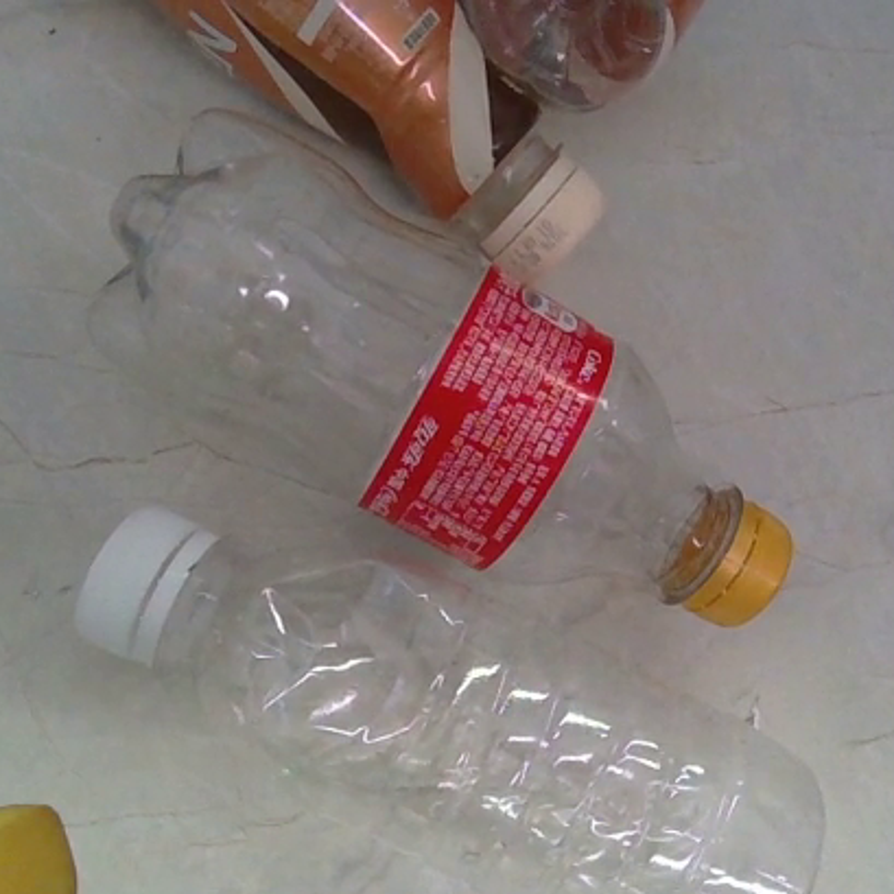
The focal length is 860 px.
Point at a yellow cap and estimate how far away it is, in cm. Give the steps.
Location: (753, 569)
Edges: (715, 623), (778, 518)
Size in the image = √((778 - 715)² + (623 - 518)²) = 122 px
Real size ≈ 2.8 cm
Distance = focal length × real size / size in the image = 860 × 2.8 / 122 = 19.7 cm
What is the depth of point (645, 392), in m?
0.182
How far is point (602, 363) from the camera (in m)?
0.174
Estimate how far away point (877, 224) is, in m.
0.277
